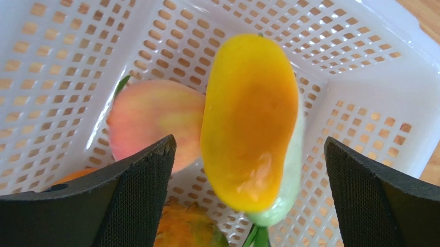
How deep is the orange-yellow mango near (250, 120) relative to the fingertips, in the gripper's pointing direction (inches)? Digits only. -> 0.3
